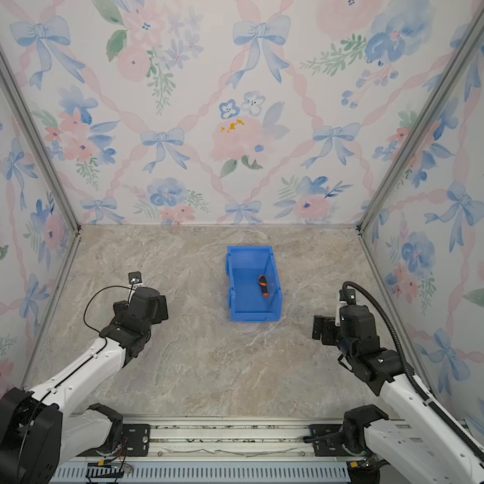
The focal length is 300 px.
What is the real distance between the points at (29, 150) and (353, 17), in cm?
97.0
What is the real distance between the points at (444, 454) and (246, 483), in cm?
42.9
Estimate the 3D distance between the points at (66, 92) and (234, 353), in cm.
90.4
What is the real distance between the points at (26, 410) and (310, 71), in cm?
100.2
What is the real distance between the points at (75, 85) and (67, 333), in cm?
72.9
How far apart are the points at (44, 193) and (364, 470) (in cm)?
124.7
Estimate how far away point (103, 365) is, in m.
0.54
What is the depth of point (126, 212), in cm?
121.5
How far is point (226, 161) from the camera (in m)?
1.04
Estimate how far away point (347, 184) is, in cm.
110.8
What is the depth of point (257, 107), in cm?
90.2
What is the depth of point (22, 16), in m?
0.72
